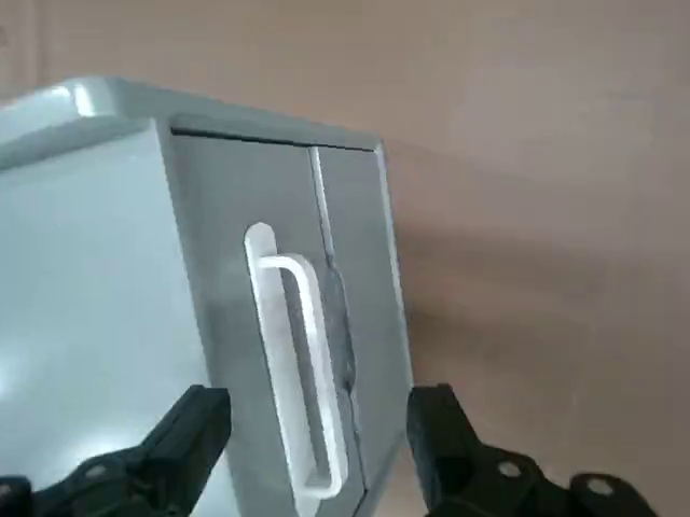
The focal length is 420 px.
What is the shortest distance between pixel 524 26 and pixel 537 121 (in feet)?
0.30

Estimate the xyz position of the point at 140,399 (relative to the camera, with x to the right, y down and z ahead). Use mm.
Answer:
(-116, 76, 231)

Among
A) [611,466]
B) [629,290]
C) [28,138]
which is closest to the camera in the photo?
[28,138]

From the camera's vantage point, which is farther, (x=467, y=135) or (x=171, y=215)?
(x=467, y=135)

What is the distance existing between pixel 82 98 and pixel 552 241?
1.371ft

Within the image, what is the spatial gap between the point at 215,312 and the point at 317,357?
75 millimetres

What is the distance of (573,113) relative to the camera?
1.321ft

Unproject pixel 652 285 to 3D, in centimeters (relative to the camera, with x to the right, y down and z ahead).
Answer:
(29.8, 2.3, 40.5)

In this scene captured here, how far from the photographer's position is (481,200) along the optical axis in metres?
0.45

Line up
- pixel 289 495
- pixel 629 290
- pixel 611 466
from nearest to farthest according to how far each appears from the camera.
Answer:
1. pixel 289 495
2. pixel 629 290
3. pixel 611 466

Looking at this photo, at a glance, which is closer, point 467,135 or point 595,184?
point 595,184

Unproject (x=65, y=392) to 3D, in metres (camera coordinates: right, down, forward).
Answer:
(-0.180, 0.082, 0.262)

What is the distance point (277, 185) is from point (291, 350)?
112 millimetres

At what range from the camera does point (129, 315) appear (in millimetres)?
220

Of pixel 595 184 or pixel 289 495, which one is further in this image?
pixel 595 184

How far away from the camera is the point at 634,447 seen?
1.443 feet

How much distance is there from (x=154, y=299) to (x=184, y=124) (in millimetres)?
89

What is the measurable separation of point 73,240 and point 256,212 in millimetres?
101

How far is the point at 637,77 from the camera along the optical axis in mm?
378

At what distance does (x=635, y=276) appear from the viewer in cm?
40.9

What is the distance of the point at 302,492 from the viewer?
0.27m

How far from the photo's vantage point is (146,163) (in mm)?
194

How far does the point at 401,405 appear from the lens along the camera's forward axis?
484mm
